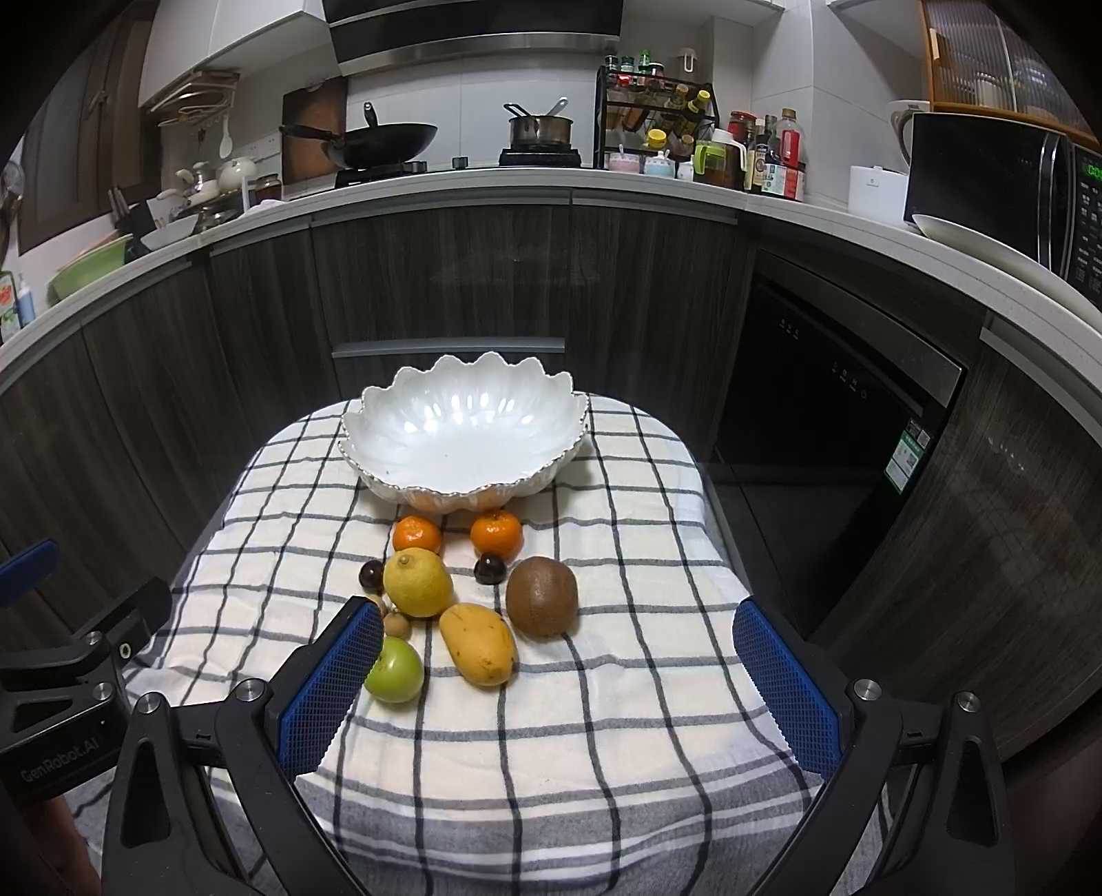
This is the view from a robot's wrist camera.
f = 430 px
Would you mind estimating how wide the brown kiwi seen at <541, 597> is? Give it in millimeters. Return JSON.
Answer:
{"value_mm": 56}
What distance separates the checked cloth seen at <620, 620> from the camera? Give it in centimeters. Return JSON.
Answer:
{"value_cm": 34}
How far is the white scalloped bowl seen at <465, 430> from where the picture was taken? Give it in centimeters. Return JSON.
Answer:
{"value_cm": 54}
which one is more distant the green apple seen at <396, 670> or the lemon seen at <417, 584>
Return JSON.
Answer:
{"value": "lemon"}
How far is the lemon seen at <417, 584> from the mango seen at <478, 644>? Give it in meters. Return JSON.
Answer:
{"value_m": 0.06}
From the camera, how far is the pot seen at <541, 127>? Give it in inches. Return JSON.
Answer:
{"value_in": 32}
